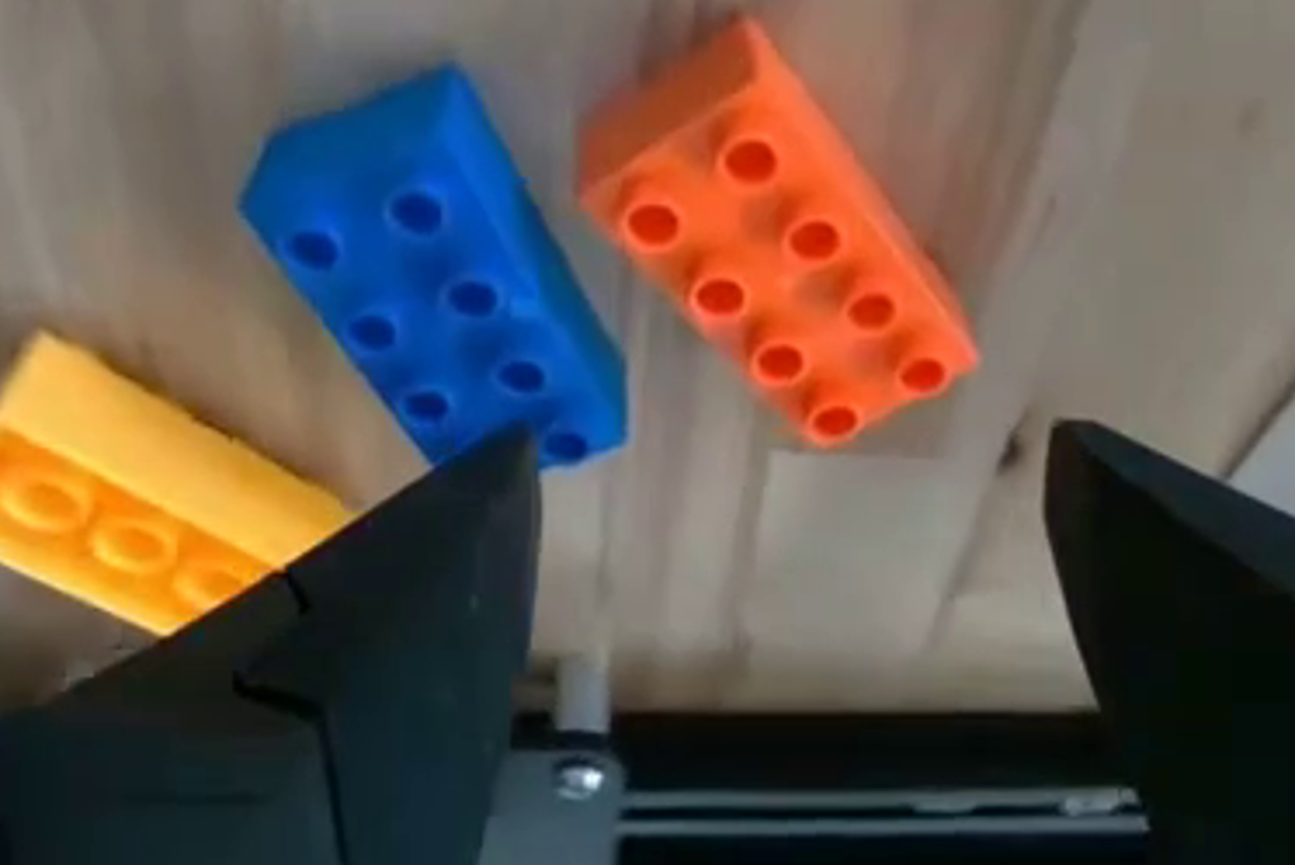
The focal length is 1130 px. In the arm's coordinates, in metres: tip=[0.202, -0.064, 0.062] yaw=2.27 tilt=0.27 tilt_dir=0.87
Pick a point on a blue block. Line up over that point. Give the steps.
Blue block: at (435, 272)
Spot straight below the gripper: (756, 177)
Gap right in the picture ≈ -0.045 m
Gap up in the picture ≈ -0.017 m
Picture right, in the arm's axes = (cos(yaw), sin(yaw)) = (cos(2.27), sin(2.27)) = (-0.644, 0.765)
Picture up, in the arm's axes = (-sin(yaw), cos(yaw)) = (-0.765, -0.644)
Move = gap right × picture right + gap up × picture up = -0.045 × (-0.644, 0.765) + (-0.017) × (-0.765, -0.644) = (0.042, -0.023) m
Goal = tip + move = (0.202, -0.064) + (0.042, -0.023) = (0.244, -0.087) m
Distance to move = √(0.042² + (-0.023)²) = 0.048 m
Already lined up (within 0.02 m)? 0.048 ≥ 0.02, so no
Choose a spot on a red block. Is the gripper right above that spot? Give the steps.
Red block: at (775, 231)
Spot straight below the gripper: (756, 177)
Gap right in the picture ≈ 0.004 m
Gap up in the picture ≈ -0.010 m
Picture right, in the arm's axes = (cos(yaw), sin(yaw)) = (cos(2.27), sin(2.27)) = (-0.644, 0.765)
Picture up, in the arm's axes = (-sin(yaw), cos(yaw)) = (-0.765, -0.644)
Move = gap right × picture right + gap up × picture up = 0.004 × (-0.644, 0.765) + (-0.010) × (-0.765, -0.644) = (0.005, 0.010) m
Goal = tip + move = (0.202, -0.064) + (0.005, 0.010) = (0.207, -0.054) m
Distance to move = √(0.005² + 0.010²) = 0.011 m
Lined up (within 0.02 m)? 0.011 < 0.02, so yes
